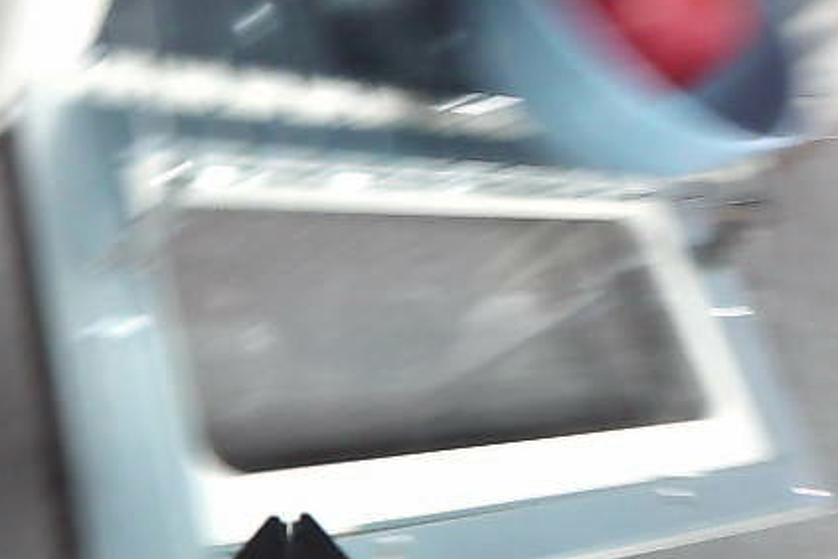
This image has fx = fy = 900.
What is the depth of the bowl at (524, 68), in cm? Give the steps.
Physical span: about 11.7 cm
Edges: (467, 11), (789, 11)
Span in pixels = 789 - 467 = 322 px
Depth = focal length * physical span / span in pixels = 900 * 11.7 / 322 = 32.7 cm
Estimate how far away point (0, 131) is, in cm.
27.9
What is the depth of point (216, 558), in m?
0.23
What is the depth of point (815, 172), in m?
0.55
